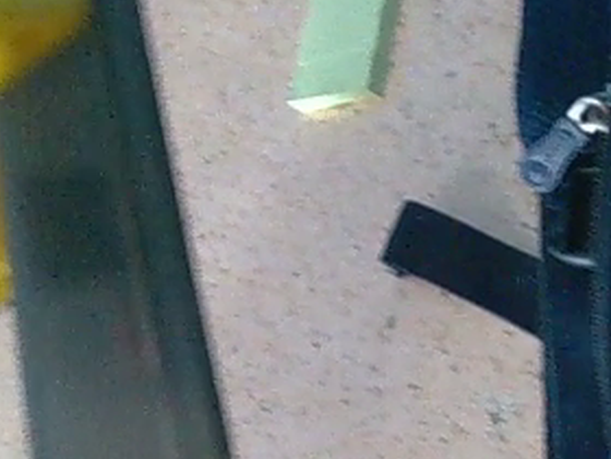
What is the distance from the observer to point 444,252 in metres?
0.31

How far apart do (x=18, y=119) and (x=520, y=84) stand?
0.19 metres

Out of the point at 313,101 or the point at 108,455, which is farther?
the point at 313,101

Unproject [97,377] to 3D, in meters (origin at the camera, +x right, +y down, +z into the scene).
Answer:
(-0.029, 0.021, 0.118)

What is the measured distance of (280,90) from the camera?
444 mm

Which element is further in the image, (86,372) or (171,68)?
(171,68)

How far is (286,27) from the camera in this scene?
0.46 metres

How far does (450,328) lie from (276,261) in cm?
11.1

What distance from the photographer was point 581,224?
0.25 metres

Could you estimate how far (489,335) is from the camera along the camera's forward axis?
30.9cm

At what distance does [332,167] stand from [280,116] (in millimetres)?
55

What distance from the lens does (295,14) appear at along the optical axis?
17.91 inches

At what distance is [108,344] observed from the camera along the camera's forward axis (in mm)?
118

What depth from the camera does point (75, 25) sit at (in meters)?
0.13

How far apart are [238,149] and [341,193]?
87 mm

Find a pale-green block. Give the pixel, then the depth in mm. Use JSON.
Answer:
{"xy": [350, 22], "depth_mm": 405}

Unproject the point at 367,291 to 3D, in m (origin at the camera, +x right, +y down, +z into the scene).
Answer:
(0.026, 0.027, 0.359)

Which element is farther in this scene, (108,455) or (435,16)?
(435,16)
